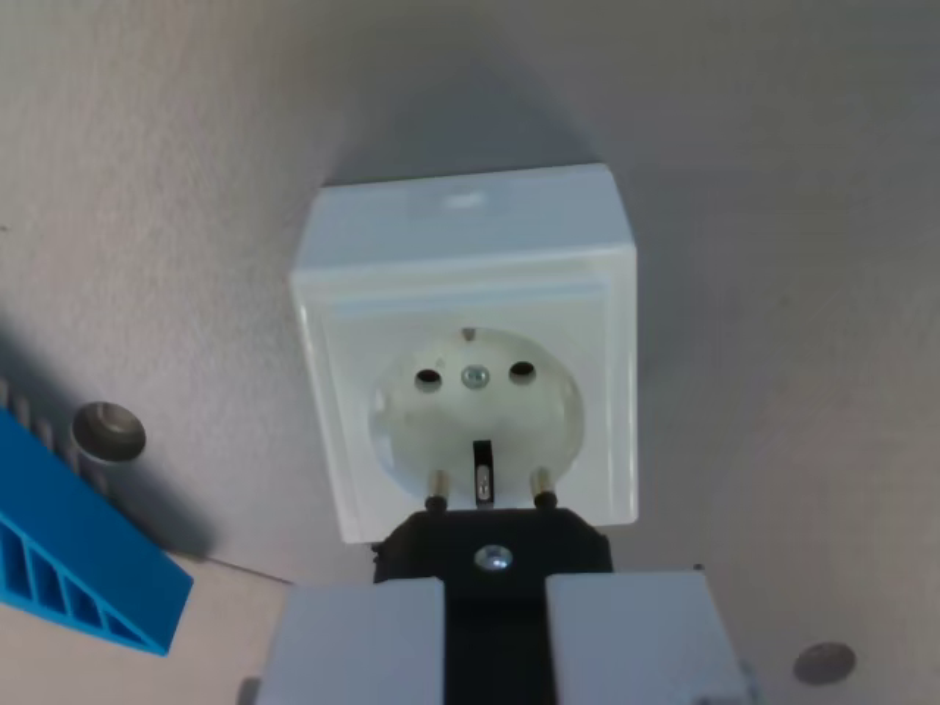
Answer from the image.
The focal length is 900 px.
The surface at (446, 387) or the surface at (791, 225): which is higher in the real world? surface at (446, 387)
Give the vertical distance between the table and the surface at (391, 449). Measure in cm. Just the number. 4.7
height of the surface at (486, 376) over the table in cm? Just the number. 3.3
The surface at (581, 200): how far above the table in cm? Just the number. 2.3
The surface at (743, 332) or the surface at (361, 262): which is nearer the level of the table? surface at (743, 332)
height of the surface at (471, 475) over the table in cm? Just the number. 4.1
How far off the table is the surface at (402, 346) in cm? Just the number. 4.9
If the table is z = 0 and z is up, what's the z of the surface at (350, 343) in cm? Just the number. 4.9
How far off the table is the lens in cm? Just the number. 18.9
